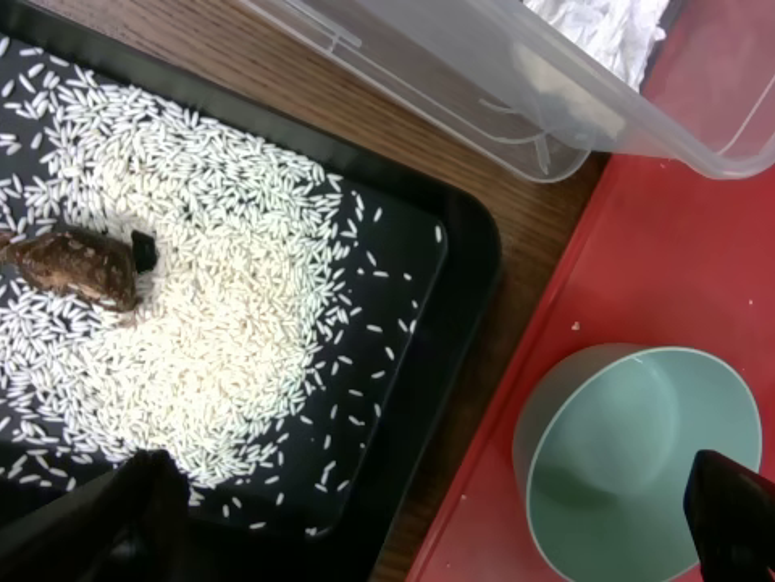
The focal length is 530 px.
fingertips → the black tray at x=272, y=550 - 18.8 centimeters
fingertips → the green bowl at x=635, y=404 - 21.1 centimeters
